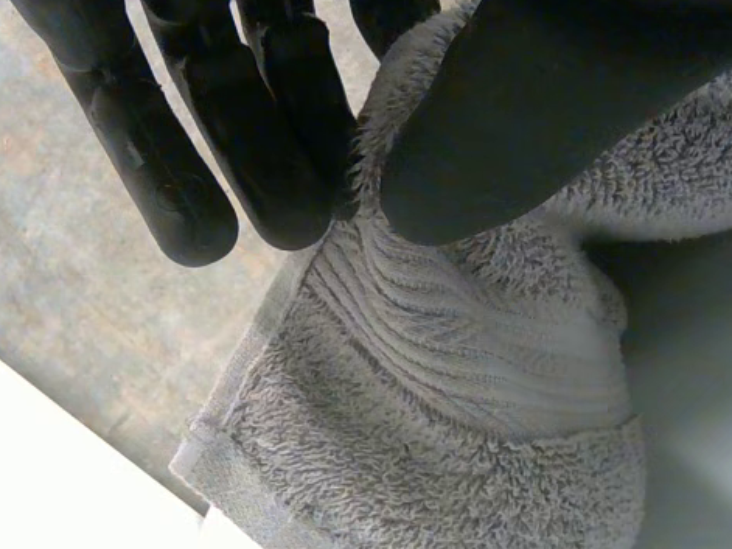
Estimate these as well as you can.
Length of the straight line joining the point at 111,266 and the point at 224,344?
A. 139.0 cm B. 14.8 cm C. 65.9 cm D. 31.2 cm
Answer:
B
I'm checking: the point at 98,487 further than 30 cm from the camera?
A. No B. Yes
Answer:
B
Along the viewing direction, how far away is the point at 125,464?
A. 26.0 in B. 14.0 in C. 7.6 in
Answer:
A
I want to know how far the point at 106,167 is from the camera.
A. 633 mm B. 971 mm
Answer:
A
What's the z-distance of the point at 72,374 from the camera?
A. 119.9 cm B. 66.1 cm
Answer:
B
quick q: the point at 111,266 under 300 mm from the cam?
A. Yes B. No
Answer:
B
